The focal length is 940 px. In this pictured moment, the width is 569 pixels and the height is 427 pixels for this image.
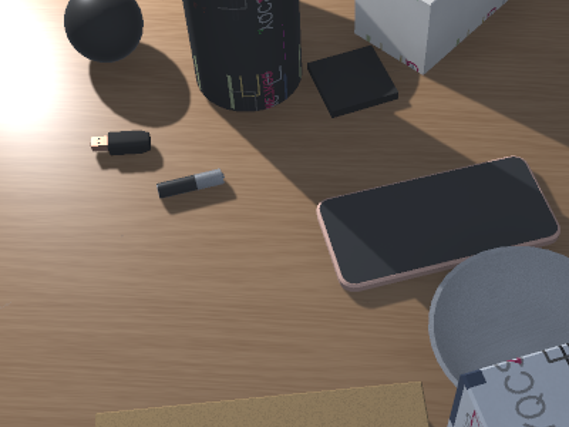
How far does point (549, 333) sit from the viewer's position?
0.56 metres

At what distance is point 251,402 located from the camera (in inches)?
19.95

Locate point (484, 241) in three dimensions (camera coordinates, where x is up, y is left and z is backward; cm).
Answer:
(-1.8, -12.7, -59.3)

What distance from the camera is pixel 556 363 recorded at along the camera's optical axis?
0.727 ft

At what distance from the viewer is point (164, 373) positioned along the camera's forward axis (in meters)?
0.56

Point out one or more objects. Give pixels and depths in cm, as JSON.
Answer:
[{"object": "tile", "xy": [352, 81], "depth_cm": 67.9}, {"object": "phone", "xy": [434, 222], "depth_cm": 60.3}]

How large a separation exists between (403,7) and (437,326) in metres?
0.24

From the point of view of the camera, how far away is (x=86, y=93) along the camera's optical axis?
69.3cm

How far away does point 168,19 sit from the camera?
0.73 meters

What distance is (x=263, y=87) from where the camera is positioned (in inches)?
25.62

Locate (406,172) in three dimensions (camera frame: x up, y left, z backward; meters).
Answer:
(0.028, -0.083, -0.638)

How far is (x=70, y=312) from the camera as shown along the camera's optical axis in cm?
58.6
